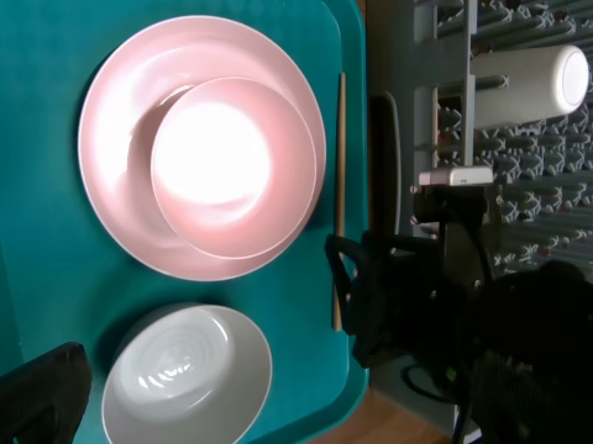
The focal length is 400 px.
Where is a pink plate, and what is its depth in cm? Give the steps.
Location: (195, 49)
Edges: (79, 148), (324, 148)
Span in the image = 324 - 79 = 245 px
Actual span ~ 18.0 cm
Depth = focal length * actual span / span in the image = 400 * 18.0 / 245 = 29.4 cm
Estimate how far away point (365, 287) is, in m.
0.25
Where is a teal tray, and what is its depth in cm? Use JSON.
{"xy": [19, 51], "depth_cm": 23.7}
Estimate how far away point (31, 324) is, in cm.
25.9
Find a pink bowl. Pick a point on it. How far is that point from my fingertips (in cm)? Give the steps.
Where the fingertips would meet: pixel (279, 364), depth ~ 9.5 cm
Pink bowl: pixel (234, 170), depth ~ 31.1 cm
Forward = object depth - fingertip depth = 31.1 - 9.5 = 21.6 cm
Right of the fingertips ~ -3.7 cm
Down from the fingertips ~ -7.4 cm
Straight-line distance = sqrt(forward**2 + right**2 + down**2) = sqrt(21.6**2 + (-3.7)**2 + (-7.4)**2) = 23.1 cm
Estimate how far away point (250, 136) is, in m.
0.31
